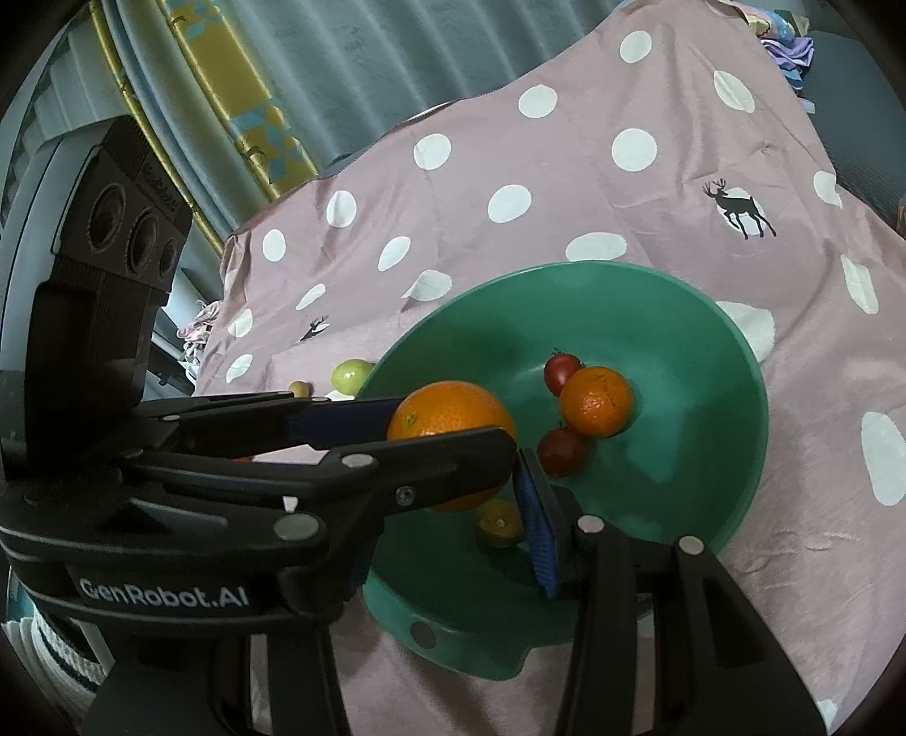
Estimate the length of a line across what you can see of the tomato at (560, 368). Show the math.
Real span: about 2.7 cm
Edges: (547, 386), (572, 354)
Span in the image = sqrt((572 - 547)^2 + (386 - 354)^2) = 41 px
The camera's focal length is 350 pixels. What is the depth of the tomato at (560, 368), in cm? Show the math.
Distance from the camera = focal length * real span / span in the image = 350 * 2.7 / 41 = 23.0 cm
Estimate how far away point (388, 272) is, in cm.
51.7
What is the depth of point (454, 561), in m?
0.15
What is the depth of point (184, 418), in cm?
9.0
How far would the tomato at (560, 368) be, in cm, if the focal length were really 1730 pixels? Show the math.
Distance from the camera = focal length * real span / span in the image = 1730 * 2.7 / 41 = 113.9 cm
